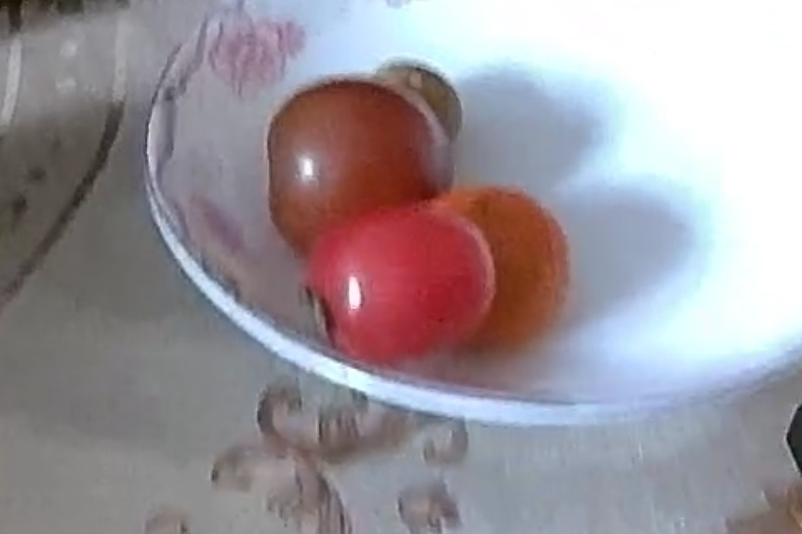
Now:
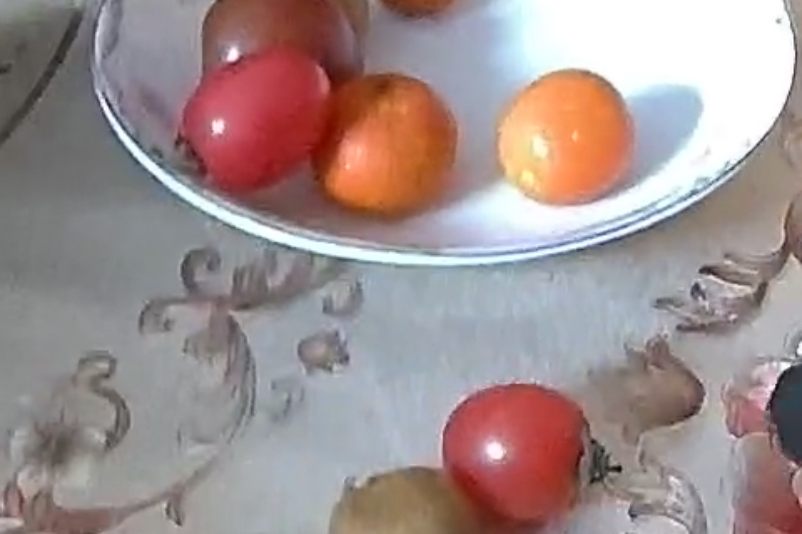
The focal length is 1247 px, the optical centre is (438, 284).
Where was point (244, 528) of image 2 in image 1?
out of view
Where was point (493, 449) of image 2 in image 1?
out of view
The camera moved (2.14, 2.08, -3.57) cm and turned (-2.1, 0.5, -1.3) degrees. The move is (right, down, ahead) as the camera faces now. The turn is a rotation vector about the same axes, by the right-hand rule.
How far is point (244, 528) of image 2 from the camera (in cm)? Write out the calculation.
Same point in image 1: out of view, so can't triangulate
Depth by eye ≈ 25.5 cm
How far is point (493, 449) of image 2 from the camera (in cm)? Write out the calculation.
Same point in image 1: out of view, so can't triangulate
Depth by eye ≈ 24.4 cm
